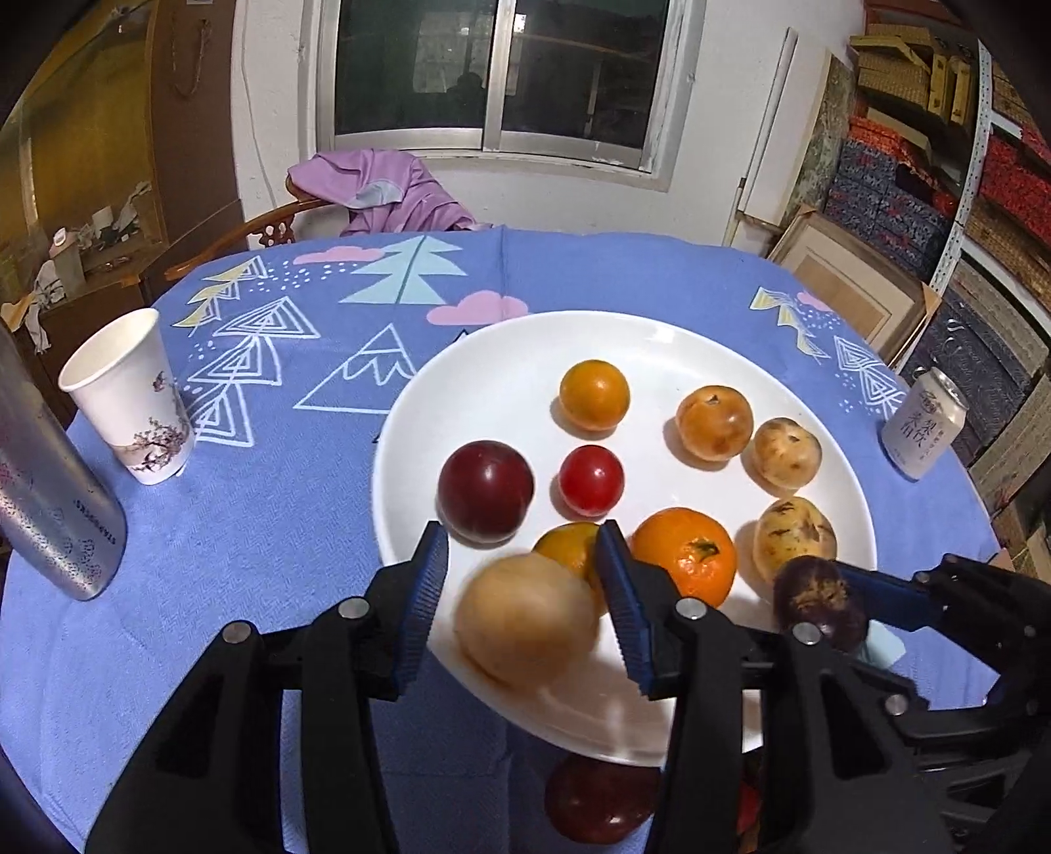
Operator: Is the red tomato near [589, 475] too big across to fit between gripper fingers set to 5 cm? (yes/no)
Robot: No
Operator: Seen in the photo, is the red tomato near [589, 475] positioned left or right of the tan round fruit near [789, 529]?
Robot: Left
